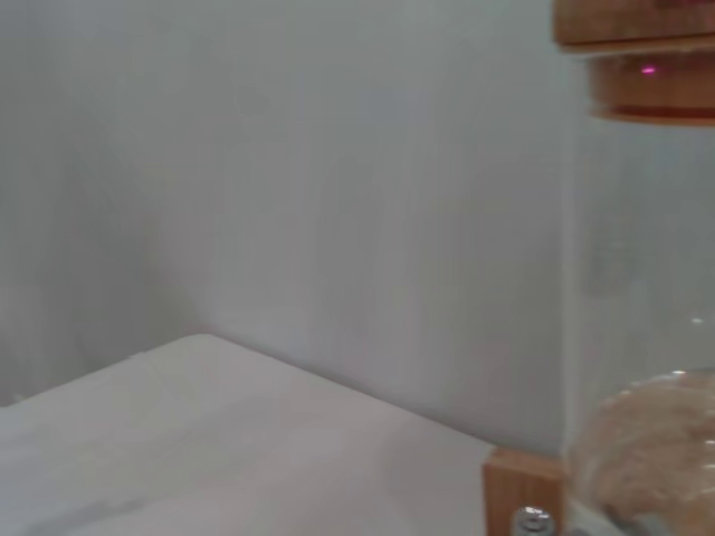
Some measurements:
The spot at (x=134, y=292) has a depth from the camera of 84.5cm.
Seen from the camera, the spot at (x=156, y=112) lies at a depth of 70.5cm.
Between the spot at (x=294, y=451) and the spot at (x=526, y=28), the one lying at greater depth is the spot at (x=294, y=451).
Taking depth into account, the spot at (x=134, y=292) and the spot at (x=482, y=261) are 51.2cm apart.
Along the camera's viewing axis, the spot at (x=375, y=183) is 54.0cm out.
The actual distance between the spot at (x=375, y=183) and the spot at (x=526, y=28) is close to 17.0cm.
From the viewpoint of this photo, the spot at (x=122, y=328) is 89.4cm away.
The Euclidean distance from the spot at (x=294, y=451) to the spot at (x=156, y=112) measures 38.6cm.
